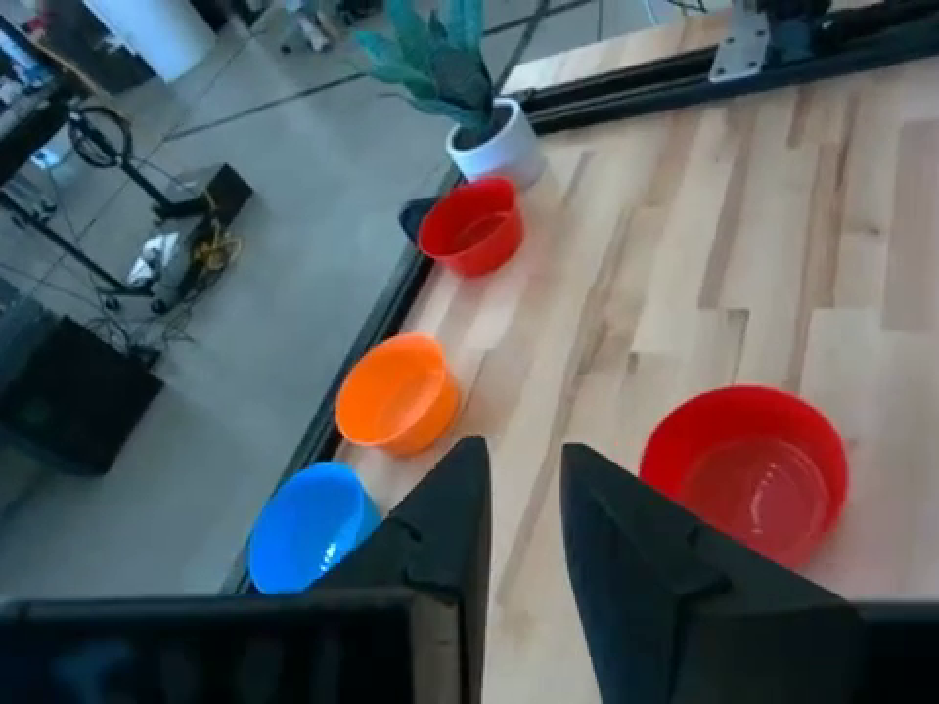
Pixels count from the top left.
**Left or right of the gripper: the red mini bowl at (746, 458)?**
Right

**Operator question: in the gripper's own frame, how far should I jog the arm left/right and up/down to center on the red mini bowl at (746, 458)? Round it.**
Right by 17 centimeters and down by 15 centimeters

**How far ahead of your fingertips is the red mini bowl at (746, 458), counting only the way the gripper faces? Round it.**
28 centimeters

